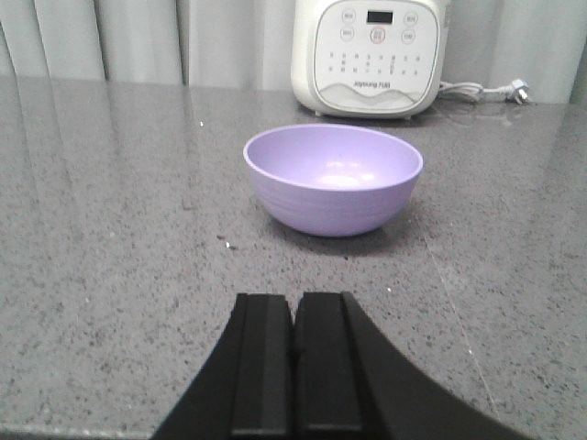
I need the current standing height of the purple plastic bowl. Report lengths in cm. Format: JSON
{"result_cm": 5.9}
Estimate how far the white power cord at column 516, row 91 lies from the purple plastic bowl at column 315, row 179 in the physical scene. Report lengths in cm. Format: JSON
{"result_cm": 51.0}
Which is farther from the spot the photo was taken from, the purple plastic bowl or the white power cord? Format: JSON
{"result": "white power cord"}
